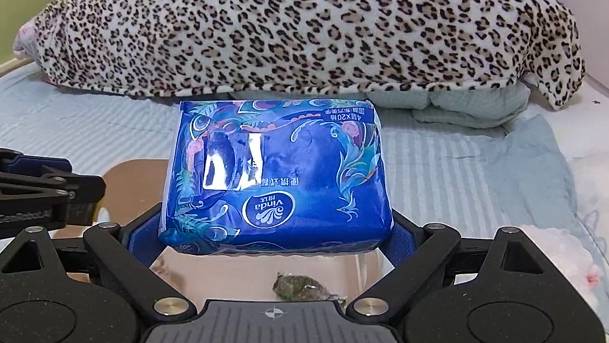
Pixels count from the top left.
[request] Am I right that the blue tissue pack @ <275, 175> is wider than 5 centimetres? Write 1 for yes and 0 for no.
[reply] 1
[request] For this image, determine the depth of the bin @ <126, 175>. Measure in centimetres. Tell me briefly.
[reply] The camera sees the bin @ <126, 175> at a depth of 39.5 centimetres.
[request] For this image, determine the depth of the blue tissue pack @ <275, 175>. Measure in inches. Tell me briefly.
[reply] Relative to the camera, the blue tissue pack @ <275, 175> sits at a depth of 4.6 inches.
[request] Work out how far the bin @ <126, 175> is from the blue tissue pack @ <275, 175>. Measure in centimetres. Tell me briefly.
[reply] Measured in 3D, the distance from the bin @ <126, 175> to the blue tissue pack @ <275, 175> is 33.6 centimetres.
